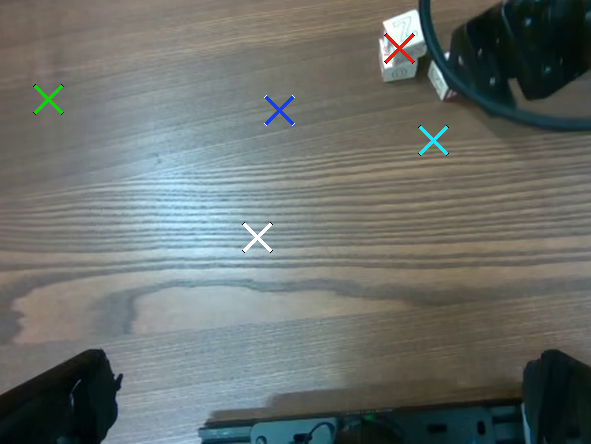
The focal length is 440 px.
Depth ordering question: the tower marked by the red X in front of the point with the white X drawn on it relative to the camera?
Yes.
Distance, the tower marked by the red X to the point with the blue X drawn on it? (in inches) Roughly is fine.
5
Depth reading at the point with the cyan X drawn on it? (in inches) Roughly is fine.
16
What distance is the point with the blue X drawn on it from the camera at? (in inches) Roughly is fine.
17
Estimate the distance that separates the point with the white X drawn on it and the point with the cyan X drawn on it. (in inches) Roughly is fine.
7
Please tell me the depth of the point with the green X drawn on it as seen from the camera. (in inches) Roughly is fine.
19
